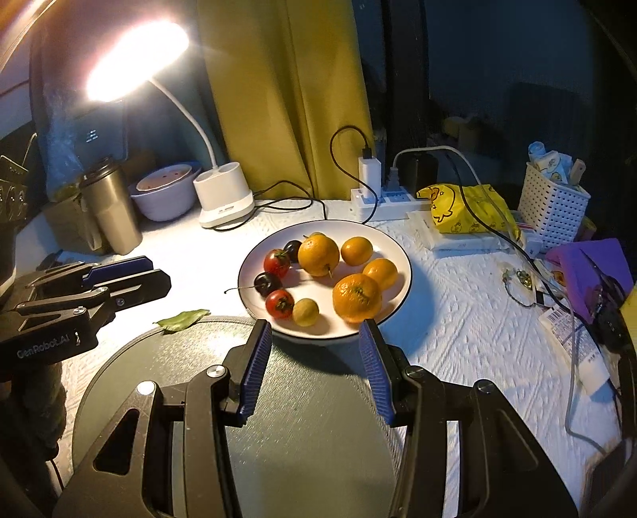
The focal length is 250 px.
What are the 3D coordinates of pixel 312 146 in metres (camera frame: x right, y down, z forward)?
(-0.004, -0.187, 0.370)

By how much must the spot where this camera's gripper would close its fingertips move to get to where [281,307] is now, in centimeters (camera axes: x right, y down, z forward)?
(-3.0, 0.3, 8.2)

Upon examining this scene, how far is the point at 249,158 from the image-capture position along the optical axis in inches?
15.96

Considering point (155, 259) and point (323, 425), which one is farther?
point (155, 259)

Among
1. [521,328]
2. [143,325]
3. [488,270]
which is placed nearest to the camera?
[521,328]

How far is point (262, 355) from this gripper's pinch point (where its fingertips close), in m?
0.039

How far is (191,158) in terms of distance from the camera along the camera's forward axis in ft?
1.478

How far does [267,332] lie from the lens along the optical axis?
0.112 metres

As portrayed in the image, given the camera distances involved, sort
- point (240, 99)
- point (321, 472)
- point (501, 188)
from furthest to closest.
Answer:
point (501, 188) > point (240, 99) > point (321, 472)

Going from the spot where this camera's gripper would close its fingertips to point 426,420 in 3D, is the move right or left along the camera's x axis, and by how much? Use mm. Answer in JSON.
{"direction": "right", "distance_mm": 30}

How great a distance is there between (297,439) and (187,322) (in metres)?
0.165

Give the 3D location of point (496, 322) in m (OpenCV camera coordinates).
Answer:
(0.185, 0.063, 0.196)

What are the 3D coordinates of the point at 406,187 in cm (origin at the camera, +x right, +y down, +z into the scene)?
(14.9, -12.0, 37.0)

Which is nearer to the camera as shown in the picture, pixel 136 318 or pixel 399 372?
pixel 399 372

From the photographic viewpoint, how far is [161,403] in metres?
0.060

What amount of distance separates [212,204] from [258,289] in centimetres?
24.4

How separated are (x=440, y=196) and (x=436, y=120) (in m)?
0.185

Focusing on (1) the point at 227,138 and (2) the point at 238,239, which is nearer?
(2) the point at 238,239

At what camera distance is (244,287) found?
0.240 metres

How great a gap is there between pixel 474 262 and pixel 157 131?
64.1 cm

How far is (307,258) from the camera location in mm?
249

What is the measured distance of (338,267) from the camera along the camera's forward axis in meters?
0.278

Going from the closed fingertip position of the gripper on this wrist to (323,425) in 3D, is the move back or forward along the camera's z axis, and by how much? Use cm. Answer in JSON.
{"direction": "forward", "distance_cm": 2.2}

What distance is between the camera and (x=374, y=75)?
0.323 meters

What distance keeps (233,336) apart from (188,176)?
13.09 inches

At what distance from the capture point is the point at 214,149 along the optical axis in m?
0.383

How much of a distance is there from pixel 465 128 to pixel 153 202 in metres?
0.592
